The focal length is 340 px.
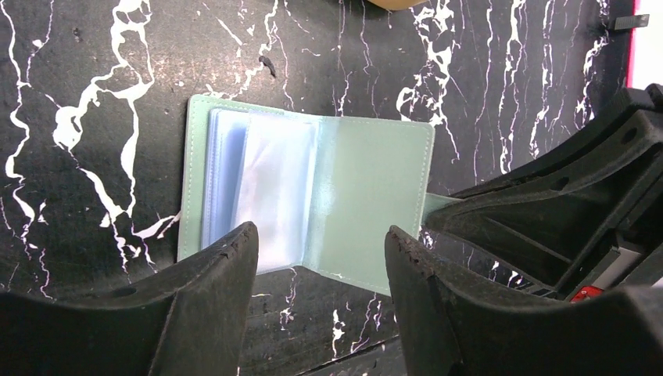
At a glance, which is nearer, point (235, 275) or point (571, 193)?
point (235, 275)

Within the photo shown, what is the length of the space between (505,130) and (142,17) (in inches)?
12.56

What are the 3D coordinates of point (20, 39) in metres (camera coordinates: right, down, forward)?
(-0.136, -0.068, 0.149)

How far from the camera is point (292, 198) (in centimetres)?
21.9

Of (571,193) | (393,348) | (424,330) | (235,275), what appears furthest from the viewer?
(393,348)

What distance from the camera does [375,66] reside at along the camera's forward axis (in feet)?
0.80

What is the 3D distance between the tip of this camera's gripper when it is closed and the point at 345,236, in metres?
0.07

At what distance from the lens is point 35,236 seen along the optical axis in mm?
163

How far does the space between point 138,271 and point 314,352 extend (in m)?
0.14

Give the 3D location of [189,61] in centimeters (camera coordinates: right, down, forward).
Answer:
(-7.4, -7.1, 18.4)

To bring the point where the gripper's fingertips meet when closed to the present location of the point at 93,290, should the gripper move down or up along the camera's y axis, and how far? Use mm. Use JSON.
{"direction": "down", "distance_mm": 35}

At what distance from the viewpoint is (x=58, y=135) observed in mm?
161

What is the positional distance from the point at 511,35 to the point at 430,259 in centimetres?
30.8

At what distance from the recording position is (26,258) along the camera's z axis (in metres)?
0.16

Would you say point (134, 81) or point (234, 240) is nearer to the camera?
point (234, 240)

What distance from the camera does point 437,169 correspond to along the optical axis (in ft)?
0.97

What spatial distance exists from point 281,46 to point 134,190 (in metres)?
0.12

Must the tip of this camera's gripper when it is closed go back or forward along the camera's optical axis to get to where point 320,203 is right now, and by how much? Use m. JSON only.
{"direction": "forward", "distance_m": 0.073}

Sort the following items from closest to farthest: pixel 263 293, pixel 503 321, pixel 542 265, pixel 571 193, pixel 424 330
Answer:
pixel 503 321, pixel 424 330, pixel 571 193, pixel 542 265, pixel 263 293

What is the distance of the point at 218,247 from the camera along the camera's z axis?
0.11m

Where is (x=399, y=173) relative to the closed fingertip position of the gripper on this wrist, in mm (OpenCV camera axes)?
(45, -28, 44)

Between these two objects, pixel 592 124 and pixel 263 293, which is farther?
pixel 263 293

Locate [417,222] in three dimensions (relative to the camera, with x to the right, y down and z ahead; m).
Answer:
(0.053, 0.018, 0.192)

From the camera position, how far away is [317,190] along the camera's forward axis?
223mm

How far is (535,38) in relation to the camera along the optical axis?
335 mm

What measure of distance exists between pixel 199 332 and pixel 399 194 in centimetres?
13.9
